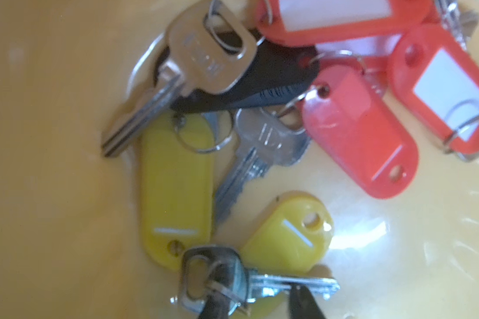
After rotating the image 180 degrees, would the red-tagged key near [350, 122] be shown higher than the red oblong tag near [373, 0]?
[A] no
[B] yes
B

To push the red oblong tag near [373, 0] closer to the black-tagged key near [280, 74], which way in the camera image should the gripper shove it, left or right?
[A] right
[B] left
B

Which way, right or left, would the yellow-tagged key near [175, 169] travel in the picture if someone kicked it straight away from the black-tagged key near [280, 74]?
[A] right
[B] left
B

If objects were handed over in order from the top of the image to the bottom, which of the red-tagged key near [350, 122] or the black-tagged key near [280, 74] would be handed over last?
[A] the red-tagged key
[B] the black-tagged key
A

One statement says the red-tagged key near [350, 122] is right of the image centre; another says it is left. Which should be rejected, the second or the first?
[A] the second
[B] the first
A

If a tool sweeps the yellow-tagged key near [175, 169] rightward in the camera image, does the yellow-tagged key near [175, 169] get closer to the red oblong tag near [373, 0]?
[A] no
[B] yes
B

